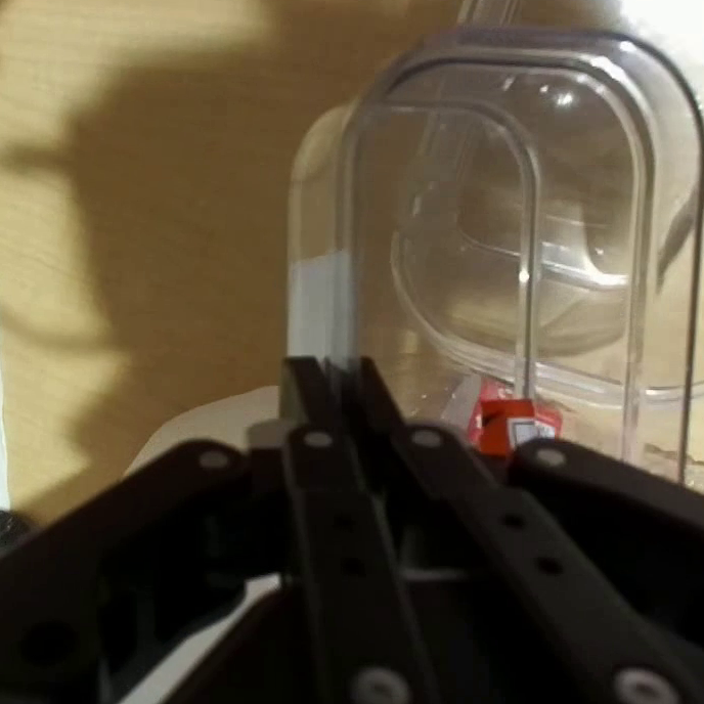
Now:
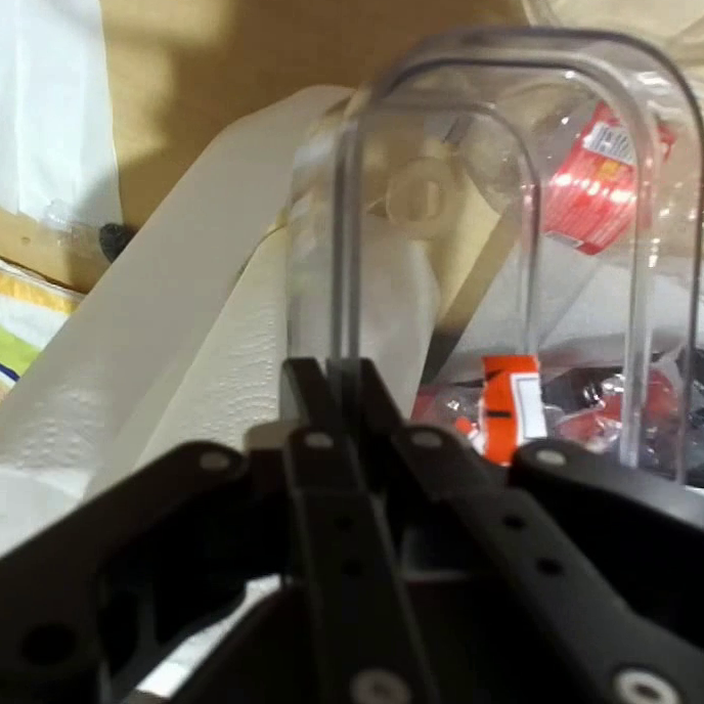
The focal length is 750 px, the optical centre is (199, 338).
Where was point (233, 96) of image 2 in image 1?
[128, 378]
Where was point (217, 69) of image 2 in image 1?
[111, 351]
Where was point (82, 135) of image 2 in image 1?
out of view
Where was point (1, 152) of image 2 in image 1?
out of view
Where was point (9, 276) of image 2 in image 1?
out of view
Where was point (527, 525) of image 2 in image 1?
on the gripper
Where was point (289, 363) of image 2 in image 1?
on the gripper
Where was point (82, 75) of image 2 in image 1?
out of view
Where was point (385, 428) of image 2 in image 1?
on the gripper
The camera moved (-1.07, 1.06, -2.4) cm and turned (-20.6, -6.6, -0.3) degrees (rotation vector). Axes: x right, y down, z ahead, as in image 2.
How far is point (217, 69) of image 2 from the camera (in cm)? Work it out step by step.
Match in image 1: (111, 351)
Lens distortion: small
Corrected for the turn = (111, 351) rotated by (20.6, 6.6, 0.3) degrees = (197, 71)
Shift in x = 197 - 217 = -20 px
Pixels from centre = 197 - 199 = -2 px
Depth = (focal length * move right - pixels from centre * move ahead) / shift = (750 * (-1.07) - (-2) * (-2.4)) / (-20) = (-802.5 - 4.8) / (-20) = -807.3 / (-20) = 40.4 cm
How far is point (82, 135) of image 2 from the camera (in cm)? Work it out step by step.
Match in image 1: out of view, so can't triangulate
Estimated depth ≈ 47.0 cm
